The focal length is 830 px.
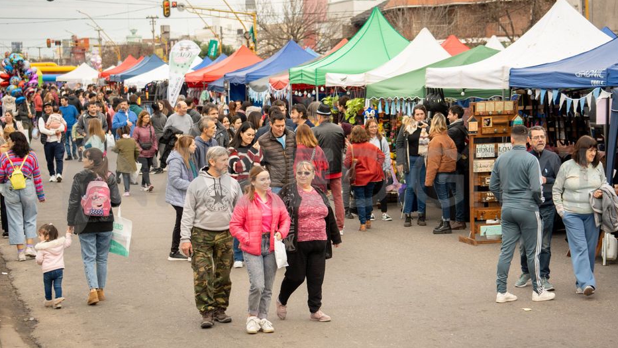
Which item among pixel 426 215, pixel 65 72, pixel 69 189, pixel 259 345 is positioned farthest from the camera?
pixel 65 72

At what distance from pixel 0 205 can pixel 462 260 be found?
793 cm

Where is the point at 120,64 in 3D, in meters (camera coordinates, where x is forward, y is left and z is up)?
(56.23, 12.60, 7.30)

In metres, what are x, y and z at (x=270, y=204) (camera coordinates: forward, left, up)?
(7.58, 0.35, -0.28)

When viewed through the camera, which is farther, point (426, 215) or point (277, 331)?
point (426, 215)

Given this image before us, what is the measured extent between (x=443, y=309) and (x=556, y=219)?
16.6 ft

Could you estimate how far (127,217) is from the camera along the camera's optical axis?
1522 centimetres

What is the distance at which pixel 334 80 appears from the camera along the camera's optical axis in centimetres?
1859

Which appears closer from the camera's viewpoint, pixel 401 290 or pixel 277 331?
pixel 277 331

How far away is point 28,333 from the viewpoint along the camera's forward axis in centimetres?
820

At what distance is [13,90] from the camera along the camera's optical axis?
31.2 m

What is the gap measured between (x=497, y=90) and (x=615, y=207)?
7.12 metres

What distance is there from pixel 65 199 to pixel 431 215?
7777 mm

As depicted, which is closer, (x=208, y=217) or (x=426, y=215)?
(x=208, y=217)

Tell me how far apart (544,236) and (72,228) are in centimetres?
517

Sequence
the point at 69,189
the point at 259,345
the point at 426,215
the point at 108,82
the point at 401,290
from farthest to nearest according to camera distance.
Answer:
the point at 108,82
the point at 69,189
the point at 426,215
the point at 401,290
the point at 259,345

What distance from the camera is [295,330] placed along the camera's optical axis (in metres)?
7.80

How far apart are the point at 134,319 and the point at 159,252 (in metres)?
3.67

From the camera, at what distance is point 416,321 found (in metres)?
7.96

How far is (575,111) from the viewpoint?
13632mm

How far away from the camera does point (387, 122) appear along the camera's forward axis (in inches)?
694

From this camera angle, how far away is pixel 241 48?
30.7 metres

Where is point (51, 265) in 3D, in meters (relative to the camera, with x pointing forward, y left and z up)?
(8.83, 2.70, -0.96)
